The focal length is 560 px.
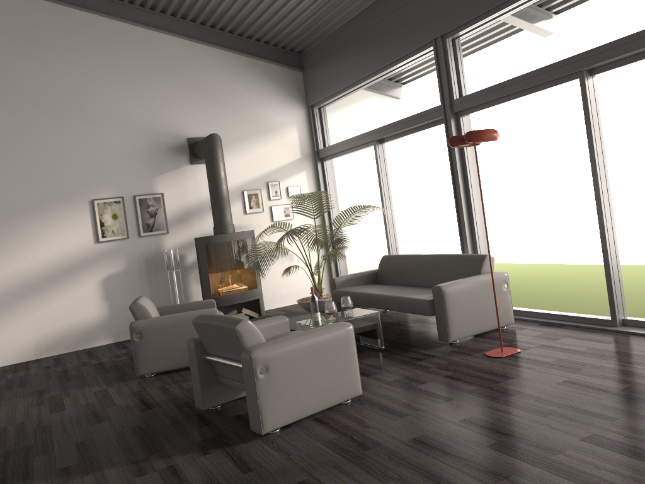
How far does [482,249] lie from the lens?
6.21 metres

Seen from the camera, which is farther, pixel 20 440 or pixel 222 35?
pixel 222 35

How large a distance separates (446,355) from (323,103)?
5.02 meters

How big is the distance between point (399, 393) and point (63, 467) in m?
2.16

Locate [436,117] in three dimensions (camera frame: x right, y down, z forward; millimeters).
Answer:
(1295, -1171, 6359)

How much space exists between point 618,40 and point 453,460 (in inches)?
138

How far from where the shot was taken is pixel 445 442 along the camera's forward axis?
299 cm

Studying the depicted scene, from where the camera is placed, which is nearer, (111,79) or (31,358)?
(31,358)

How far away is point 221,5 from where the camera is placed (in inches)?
296

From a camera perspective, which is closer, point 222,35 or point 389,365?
point 389,365

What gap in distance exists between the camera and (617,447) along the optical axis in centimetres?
267

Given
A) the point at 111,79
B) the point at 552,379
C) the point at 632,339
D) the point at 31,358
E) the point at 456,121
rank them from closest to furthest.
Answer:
1. the point at 552,379
2. the point at 632,339
3. the point at 456,121
4. the point at 31,358
5. the point at 111,79

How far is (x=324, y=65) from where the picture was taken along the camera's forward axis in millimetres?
8350

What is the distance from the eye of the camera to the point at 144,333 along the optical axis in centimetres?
525

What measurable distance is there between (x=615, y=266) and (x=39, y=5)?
738cm

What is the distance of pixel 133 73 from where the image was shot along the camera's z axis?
25.4 ft

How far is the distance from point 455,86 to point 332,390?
12.4ft

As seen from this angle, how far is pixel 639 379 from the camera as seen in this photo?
3521 mm

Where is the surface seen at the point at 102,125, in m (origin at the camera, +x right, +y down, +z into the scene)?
(-2.96, -1.28, 7.53)

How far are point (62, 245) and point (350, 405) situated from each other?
5.04 m

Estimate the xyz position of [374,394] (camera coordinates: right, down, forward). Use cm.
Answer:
(36, 122, 391)

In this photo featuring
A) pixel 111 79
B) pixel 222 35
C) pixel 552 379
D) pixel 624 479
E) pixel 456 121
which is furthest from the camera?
pixel 222 35

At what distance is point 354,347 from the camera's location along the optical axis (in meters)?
3.83
